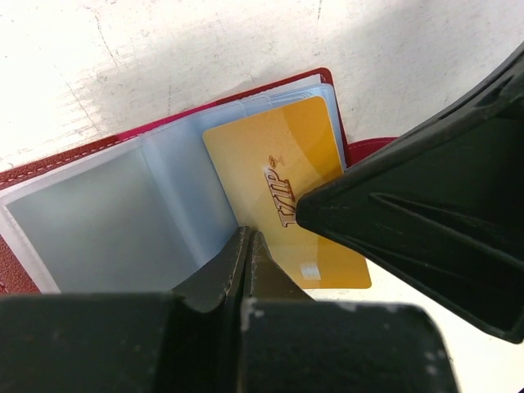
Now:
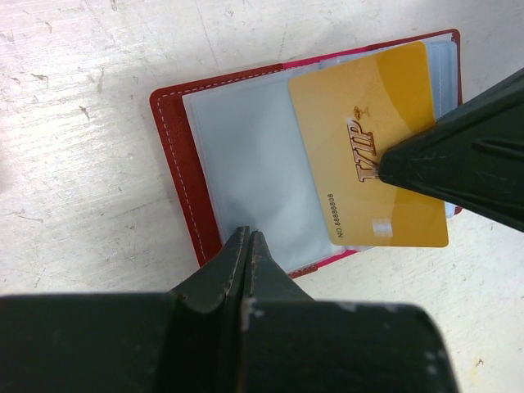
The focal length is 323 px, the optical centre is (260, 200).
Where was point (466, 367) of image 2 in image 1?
hidden
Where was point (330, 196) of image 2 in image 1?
hidden
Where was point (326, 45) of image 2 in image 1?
[219, 89]
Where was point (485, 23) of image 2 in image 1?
[394, 34]
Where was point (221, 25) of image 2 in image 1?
[96, 93]
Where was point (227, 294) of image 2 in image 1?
on the gripper
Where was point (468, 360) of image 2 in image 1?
hidden
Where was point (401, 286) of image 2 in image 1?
hidden
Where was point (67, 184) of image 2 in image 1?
out of view
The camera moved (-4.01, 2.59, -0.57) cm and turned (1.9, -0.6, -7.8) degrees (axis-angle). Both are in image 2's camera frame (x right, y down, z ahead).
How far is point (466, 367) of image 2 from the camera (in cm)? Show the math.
Same point in image 1: hidden, so can't triangulate
Estimated depth ≈ 24.7 cm
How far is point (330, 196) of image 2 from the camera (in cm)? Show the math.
Same point in image 1: hidden, so can't triangulate
Estimated depth ≈ 15.5 cm
